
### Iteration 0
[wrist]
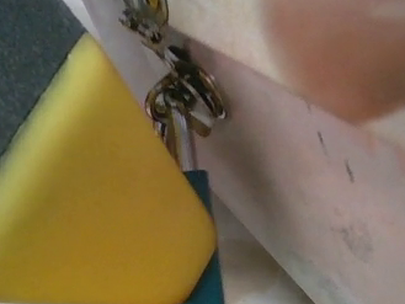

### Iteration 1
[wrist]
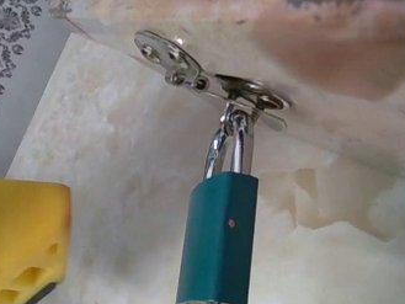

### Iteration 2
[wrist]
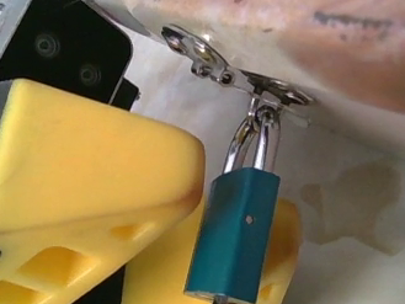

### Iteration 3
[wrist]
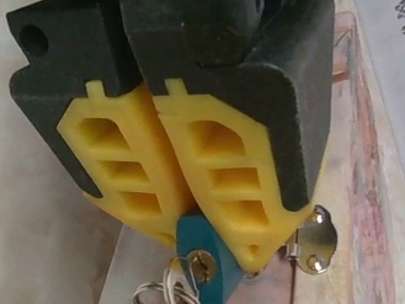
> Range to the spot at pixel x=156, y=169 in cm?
10.2
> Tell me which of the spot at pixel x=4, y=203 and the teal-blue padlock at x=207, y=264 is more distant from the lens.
spot at pixel x=4, y=203
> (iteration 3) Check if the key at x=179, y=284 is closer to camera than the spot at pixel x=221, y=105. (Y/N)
N
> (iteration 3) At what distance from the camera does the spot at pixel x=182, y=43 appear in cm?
7.5
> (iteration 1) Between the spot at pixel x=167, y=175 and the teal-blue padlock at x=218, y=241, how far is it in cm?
15.9
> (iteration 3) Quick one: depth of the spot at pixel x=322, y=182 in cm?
15.6
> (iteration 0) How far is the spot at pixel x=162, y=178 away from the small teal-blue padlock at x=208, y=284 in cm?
2.5
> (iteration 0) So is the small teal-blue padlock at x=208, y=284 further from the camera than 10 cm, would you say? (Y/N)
N
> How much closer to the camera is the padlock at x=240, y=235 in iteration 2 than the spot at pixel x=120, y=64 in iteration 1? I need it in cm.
30.2
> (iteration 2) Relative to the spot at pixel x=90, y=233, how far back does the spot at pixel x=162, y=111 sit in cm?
22.4
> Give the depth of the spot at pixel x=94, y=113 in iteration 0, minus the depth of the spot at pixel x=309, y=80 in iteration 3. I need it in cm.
-2.7
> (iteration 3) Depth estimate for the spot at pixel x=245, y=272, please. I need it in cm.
12.8
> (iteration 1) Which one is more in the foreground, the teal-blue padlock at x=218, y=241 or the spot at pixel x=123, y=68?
teal-blue padlock at x=218, y=241
